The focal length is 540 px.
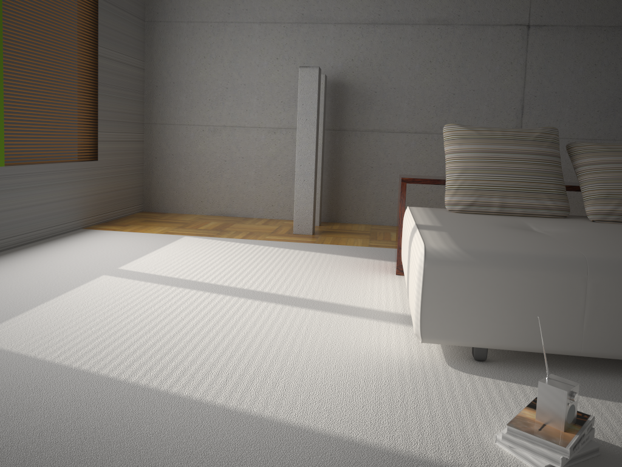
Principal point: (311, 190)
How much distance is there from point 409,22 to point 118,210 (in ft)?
12.8

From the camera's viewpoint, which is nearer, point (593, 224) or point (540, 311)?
point (540, 311)

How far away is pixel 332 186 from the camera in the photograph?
635 centimetres

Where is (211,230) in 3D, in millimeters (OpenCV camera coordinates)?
(-1018, 412, 5504)

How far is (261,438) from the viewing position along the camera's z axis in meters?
1.72

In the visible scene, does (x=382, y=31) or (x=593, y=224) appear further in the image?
(x=382, y=31)

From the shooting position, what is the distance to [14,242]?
14.3 feet

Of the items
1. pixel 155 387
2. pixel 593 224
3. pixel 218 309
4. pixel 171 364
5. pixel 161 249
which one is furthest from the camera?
pixel 161 249

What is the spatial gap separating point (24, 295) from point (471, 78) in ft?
16.1

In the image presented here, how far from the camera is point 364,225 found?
6.22 m

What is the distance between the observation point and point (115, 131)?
588 centimetres

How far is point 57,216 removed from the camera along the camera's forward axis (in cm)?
490

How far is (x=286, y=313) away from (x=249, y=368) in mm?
745

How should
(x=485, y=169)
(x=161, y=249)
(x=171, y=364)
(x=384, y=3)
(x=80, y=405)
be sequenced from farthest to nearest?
(x=384, y=3) > (x=161, y=249) > (x=485, y=169) > (x=171, y=364) > (x=80, y=405)

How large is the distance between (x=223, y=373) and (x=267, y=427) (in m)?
0.45

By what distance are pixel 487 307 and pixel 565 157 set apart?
433 centimetres

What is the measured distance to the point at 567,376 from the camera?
2.28m

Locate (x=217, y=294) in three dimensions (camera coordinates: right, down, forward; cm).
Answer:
(-57, 63, 328)

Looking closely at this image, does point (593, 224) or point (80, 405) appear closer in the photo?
point (80, 405)

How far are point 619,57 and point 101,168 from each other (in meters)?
5.67

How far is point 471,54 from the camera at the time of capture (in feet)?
19.8

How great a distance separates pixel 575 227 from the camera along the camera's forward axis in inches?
121

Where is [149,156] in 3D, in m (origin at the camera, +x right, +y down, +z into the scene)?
(-1.99, -0.42, 6.62)
